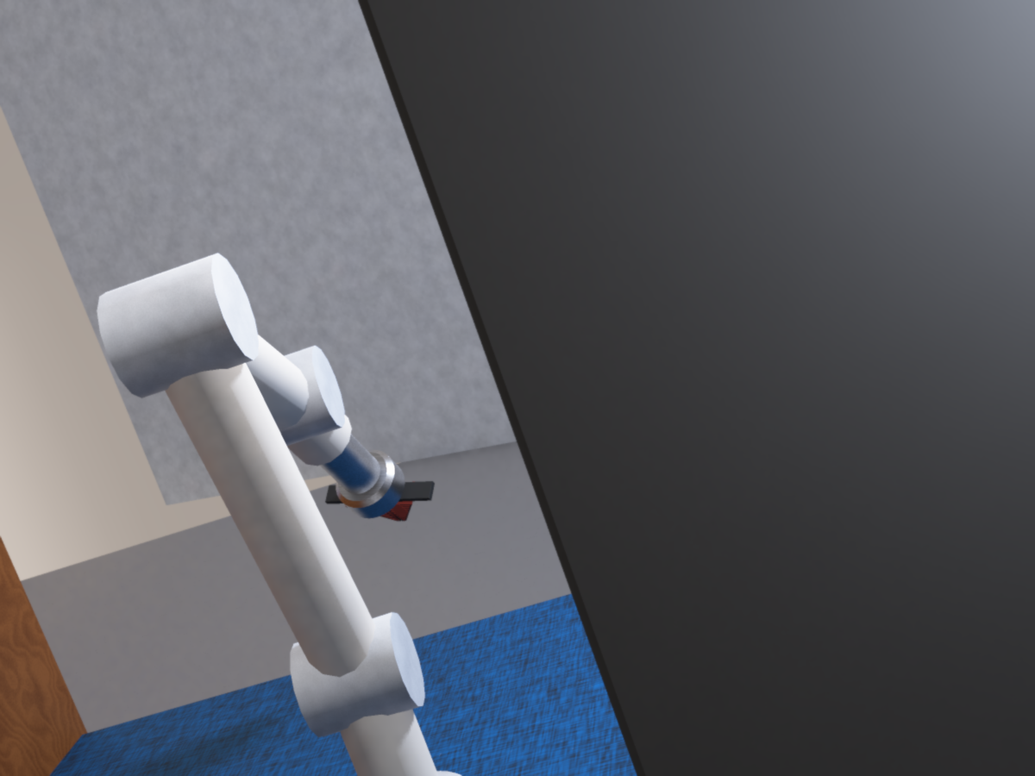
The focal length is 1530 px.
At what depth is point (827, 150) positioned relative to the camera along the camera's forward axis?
1.826 feet

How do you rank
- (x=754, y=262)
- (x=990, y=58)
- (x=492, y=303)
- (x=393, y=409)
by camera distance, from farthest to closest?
(x=393, y=409) > (x=492, y=303) > (x=754, y=262) > (x=990, y=58)

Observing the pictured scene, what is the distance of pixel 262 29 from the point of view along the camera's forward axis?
5.34 m

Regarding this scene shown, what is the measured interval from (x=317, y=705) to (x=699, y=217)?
0.69m

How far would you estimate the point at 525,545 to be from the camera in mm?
4273

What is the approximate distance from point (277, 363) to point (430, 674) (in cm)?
48.4

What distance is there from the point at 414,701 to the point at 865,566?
62.6 centimetres

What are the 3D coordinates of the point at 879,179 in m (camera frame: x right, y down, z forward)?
(0.131, -0.075, 0.554)

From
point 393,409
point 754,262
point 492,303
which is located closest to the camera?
point 754,262

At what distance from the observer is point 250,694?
168.5 centimetres

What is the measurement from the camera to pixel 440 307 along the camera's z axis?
212.43 inches

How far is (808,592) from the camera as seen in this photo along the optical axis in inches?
24.13

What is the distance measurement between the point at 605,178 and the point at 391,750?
27.69 inches

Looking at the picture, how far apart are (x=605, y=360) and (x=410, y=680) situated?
24.60 inches

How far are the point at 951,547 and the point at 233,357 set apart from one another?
56.4 cm

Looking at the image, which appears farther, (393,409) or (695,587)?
(393,409)

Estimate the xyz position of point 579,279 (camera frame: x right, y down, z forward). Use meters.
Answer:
(0.024, -0.043, 0.602)

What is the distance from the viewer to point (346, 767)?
141.0 centimetres

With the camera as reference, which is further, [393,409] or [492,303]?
[393,409]

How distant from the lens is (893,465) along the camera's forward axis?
586 mm

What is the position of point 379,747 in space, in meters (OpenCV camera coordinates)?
(-0.106, 0.276, 1.174)

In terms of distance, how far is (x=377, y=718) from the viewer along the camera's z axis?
46.07 inches

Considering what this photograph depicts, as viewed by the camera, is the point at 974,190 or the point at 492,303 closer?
the point at 974,190
